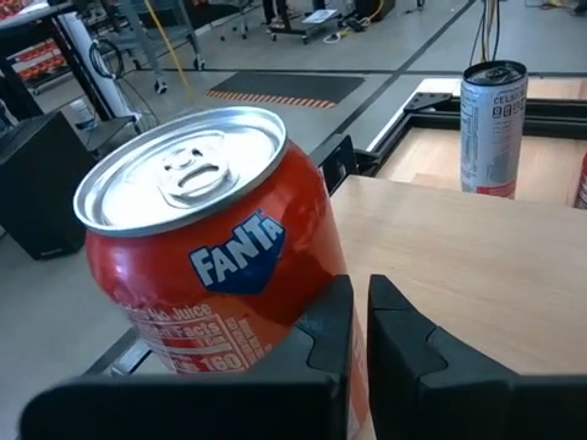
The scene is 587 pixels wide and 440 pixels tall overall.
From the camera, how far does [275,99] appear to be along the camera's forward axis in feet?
9.959

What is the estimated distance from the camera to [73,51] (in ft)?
9.511

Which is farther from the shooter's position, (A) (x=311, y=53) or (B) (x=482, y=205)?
(A) (x=311, y=53)

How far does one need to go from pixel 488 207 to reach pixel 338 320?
191 millimetres

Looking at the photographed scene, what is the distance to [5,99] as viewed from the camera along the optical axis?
2640mm

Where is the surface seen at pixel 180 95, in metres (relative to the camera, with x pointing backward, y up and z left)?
(-3.604, 1.108, 1.004)

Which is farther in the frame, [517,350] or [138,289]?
[517,350]

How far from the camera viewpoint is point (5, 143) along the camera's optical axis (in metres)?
1.970

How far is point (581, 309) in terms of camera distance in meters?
0.166

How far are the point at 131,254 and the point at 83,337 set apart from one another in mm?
1792

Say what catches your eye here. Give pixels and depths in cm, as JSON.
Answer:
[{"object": "can", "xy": [221, 262], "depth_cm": 8.8}]

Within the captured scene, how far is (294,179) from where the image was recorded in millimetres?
99

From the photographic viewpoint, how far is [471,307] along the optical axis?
182mm

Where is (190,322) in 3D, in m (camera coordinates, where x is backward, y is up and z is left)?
(-0.092, -0.023, 0.024)

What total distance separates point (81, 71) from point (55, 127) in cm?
103.4

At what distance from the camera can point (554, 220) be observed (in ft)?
0.687

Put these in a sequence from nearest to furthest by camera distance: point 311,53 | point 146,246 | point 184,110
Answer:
1. point 146,246
2. point 184,110
3. point 311,53

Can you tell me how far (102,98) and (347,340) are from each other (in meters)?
3.496
